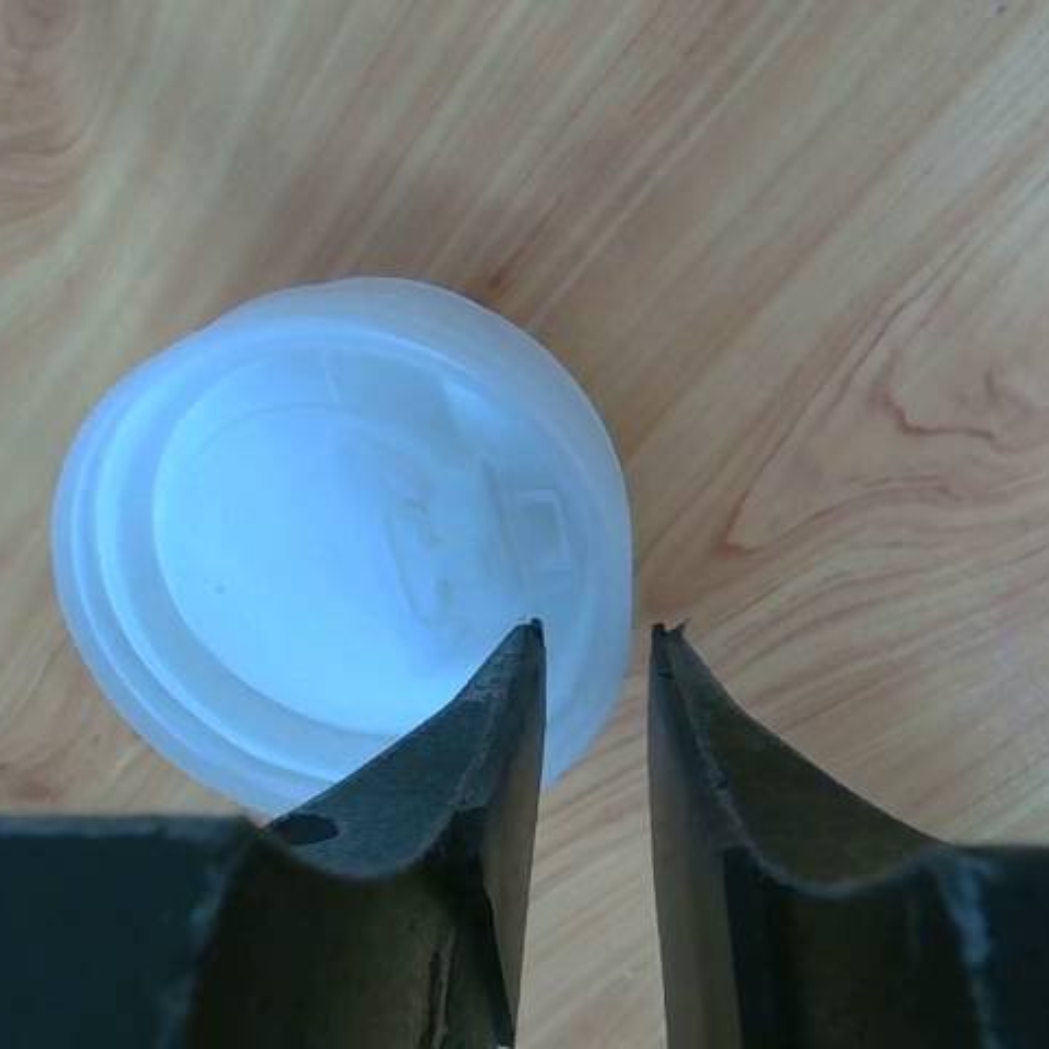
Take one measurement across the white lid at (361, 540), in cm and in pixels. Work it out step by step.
Physical span ≈ 9.5 cm
Endpoints: (55, 578), (626, 509)
Span in pixels = √((626 − 55)² + (578 − 509)²) = 575 px
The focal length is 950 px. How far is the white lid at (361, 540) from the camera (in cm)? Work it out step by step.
Distance from the camera = focal length × physical span / span in pixels = 950 × 9.5 / 575 = 15.7 cm
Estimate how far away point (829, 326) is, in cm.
17.0
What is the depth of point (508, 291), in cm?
18.0
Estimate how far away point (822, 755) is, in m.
0.198
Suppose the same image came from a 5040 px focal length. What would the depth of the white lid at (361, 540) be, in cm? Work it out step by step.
Distance from the camera = focal length × physical span / span in pixels = 5040 × 9.5 / 575 = 83.3 cm
